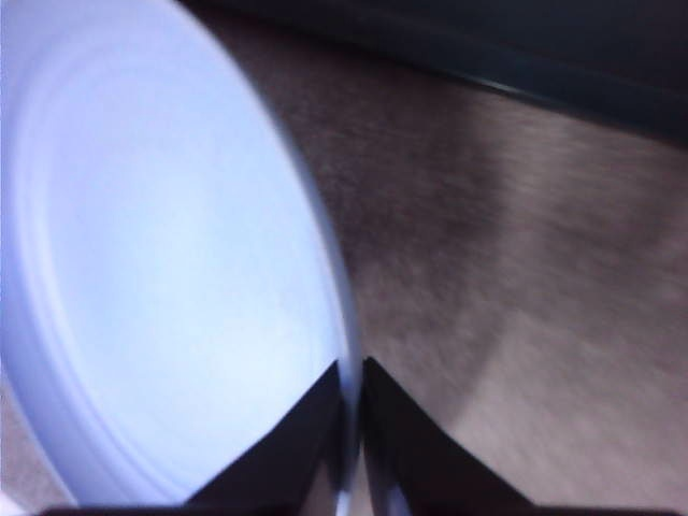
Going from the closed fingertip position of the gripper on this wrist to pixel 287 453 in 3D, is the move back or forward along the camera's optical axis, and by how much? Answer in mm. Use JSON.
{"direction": "back", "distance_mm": 46}

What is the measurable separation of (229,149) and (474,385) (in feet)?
0.34

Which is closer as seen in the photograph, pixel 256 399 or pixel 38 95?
pixel 256 399

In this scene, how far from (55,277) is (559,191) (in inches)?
7.96

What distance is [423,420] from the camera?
0.289 feet

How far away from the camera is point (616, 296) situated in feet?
0.44

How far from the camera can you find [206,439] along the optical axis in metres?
0.17

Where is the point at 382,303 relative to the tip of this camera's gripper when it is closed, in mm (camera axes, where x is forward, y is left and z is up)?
(38, -9, 14)

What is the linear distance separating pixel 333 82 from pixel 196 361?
10.9 cm

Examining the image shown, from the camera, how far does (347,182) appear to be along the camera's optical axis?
0.529ft

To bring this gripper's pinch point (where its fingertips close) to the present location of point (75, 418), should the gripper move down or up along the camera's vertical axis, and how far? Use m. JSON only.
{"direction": "down", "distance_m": 0.041}

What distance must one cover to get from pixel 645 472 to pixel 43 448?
0.753 ft

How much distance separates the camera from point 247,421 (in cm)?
16.1

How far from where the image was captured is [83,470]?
0.672 feet

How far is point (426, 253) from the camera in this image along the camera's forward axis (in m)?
0.15

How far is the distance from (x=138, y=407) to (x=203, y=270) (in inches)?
2.87

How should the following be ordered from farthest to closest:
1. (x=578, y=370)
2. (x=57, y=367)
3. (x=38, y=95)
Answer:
(x=57, y=367)
(x=38, y=95)
(x=578, y=370)

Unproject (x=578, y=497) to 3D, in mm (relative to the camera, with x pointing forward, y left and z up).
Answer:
(144, -67, -71)

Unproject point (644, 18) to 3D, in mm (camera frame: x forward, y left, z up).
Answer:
(121, -73, 59)

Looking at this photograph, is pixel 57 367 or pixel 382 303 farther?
pixel 57 367

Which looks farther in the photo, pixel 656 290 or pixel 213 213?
pixel 213 213

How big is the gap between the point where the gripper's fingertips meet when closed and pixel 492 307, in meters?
0.05

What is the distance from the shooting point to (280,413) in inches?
5.92

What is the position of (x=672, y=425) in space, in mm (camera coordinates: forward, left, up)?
(132, -87, -46)

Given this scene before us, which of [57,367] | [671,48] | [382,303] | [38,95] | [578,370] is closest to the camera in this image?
[671,48]

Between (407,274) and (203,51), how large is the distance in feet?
0.30

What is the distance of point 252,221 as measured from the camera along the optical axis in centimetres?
15.0
